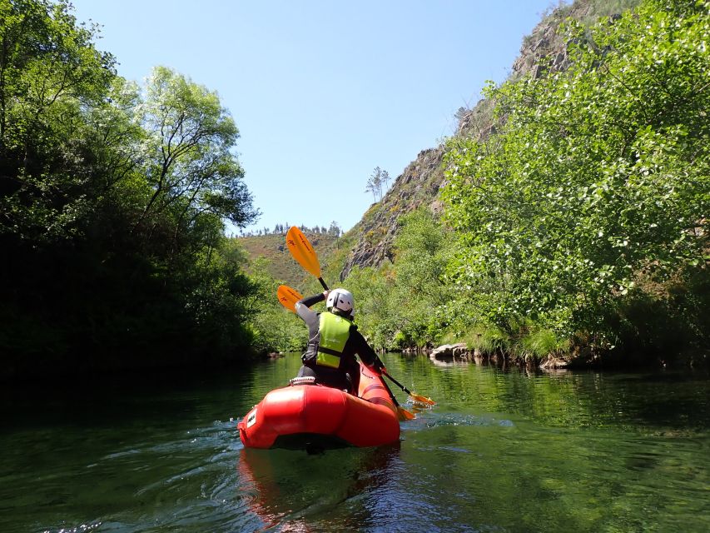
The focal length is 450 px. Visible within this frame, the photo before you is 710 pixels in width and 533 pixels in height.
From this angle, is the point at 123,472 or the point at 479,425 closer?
the point at 123,472

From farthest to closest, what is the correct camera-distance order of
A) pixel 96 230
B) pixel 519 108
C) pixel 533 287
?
1. pixel 96 230
2. pixel 519 108
3. pixel 533 287

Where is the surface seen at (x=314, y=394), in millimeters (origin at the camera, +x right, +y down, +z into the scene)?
(-383, 1200, 4223)

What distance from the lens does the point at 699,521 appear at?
266cm

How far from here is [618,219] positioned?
7332mm

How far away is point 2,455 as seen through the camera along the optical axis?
5152mm

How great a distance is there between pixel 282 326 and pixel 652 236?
122 ft

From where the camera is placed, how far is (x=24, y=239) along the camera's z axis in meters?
13.0

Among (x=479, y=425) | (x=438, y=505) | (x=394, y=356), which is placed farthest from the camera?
(x=394, y=356)

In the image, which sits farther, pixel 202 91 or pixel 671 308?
pixel 202 91

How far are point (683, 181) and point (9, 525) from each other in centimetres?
893

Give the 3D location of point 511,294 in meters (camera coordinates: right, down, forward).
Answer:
(3.20, 0.57, 9.20)

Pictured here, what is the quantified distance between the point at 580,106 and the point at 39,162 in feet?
50.0

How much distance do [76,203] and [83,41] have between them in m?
5.70

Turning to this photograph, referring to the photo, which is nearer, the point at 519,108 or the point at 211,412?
the point at 211,412

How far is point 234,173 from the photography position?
2298 centimetres

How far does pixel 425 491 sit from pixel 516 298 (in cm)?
606

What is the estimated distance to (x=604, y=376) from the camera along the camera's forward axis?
31.1ft

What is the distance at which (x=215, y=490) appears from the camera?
12.0ft

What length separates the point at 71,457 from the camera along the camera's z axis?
5027 millimetres

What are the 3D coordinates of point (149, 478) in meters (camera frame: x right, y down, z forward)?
(-1.88, 1.94, 4.11)

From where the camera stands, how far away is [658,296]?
10.1 meters

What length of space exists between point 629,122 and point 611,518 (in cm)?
873
